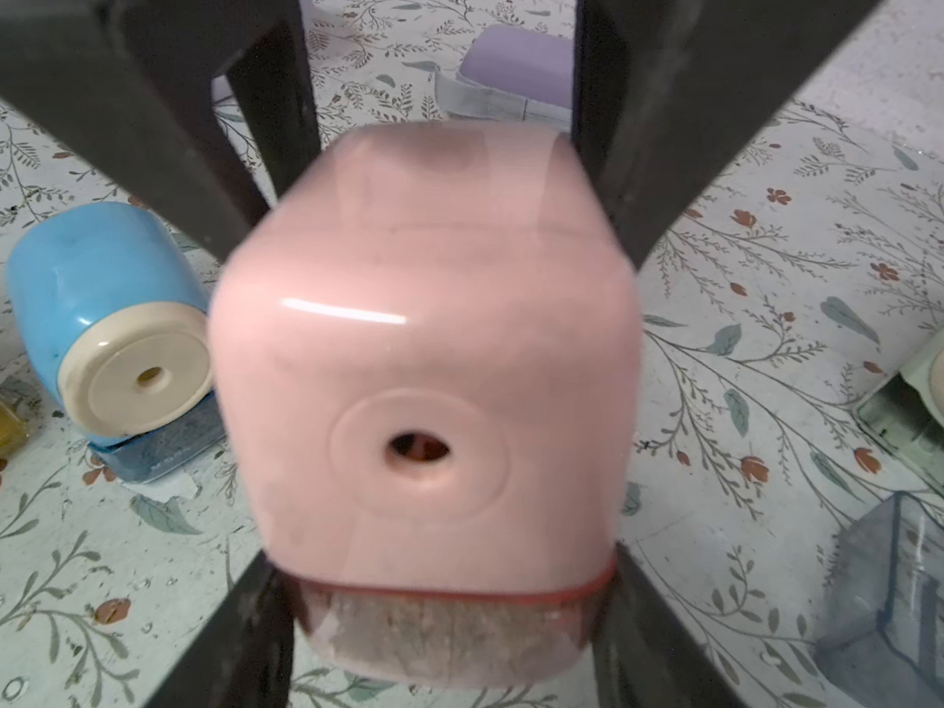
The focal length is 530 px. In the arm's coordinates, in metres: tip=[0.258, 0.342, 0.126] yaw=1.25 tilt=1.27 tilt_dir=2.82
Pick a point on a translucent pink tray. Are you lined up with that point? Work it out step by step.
Translucent pink tray: at (441, 635)
Spot straight below the gripper: (446, 582)
Gap right in the image ≈ -0.001 m
Gap up in the image ≈ -0.011 m
Image right, in the arm's axes = (cos(yaw), sin(yaw)) = (cos(1.25), sin(1.25)) = (0.315, 0.949)
Image up, in the arm's axes = (-sin(yaw), cos(yaw)) = (-0.949, 0.315)
Move = gap right · image right + gap up · image up = -0.001 · (0.315, 0.949) + (-0.011) · (-0.949, 0.315) = (0.010, -0.004) m
Target = tip + move = (0.258, 0.342) + (0.010, -0.004) = (0.268, 0.338) m
Distance to move = √(0.010² + (-0.004)²) = 0.011 m
Lined up (within 0.02 m)? 0.011 < 0.02, so yes
